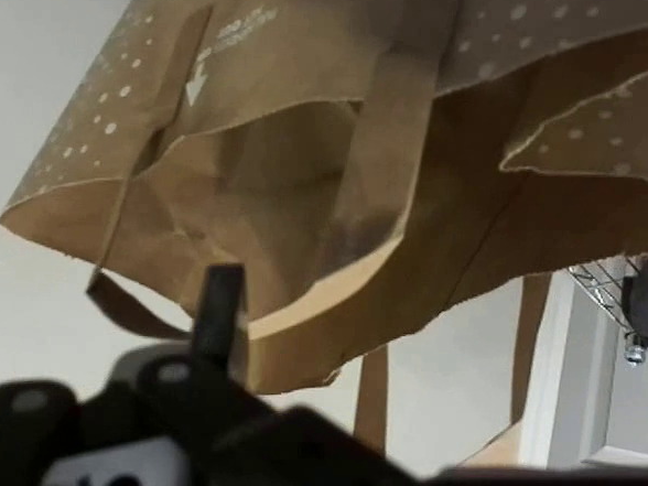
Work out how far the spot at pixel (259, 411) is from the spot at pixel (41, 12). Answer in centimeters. Roughly 59.1 centimeters.
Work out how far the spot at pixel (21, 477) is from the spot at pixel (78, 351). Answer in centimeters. Roughly 52.6 centimeters.
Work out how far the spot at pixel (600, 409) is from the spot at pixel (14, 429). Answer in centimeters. Roughly 166.5 centimeters.
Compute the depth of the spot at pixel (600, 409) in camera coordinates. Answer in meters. Roughly 1.628 meters.
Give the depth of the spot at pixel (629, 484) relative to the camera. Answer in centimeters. Roughly 9.7 centimeters.
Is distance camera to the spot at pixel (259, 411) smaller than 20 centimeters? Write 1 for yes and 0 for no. 1
